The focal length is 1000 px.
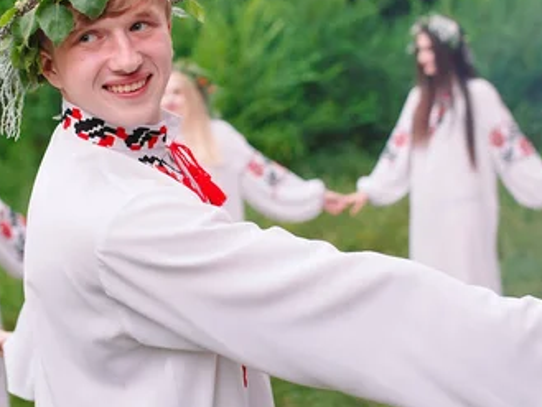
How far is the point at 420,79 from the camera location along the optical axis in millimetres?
5520

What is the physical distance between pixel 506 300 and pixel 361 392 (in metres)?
0.27

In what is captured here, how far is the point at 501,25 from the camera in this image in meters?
11.4

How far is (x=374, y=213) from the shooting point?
902 centimetres

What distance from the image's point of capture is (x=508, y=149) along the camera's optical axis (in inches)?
219

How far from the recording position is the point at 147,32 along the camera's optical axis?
180 centimetres

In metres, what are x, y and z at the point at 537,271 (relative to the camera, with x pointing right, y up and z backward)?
(2.02, -0.51, -7.64)

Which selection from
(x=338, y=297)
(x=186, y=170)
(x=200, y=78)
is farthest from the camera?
(x=200, y=78)

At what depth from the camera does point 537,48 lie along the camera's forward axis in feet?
37.7

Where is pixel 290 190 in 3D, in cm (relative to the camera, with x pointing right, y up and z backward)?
(11, 8, -580)

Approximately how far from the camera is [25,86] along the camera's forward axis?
1.95m

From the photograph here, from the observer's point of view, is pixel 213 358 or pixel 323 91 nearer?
pixel 213 358

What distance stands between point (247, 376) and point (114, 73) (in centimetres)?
62

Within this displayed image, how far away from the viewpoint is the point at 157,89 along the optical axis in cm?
183

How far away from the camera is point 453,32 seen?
215 inches

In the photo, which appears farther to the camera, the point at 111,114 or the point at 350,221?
the point at 350,221

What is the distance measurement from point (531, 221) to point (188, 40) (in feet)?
14.0

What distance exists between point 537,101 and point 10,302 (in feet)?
22.3

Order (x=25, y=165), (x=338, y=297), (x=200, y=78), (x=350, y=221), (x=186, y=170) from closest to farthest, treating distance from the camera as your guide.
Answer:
(x=338, y=297)
(x=186, y=170)
(x=200, y=78)
(x=350, y=221)
(x=25, y=165)

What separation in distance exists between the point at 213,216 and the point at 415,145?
4.04 metres

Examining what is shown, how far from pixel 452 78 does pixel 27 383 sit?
3.65 metres

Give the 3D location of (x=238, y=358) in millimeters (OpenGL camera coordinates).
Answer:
(-53, -249, -1614)
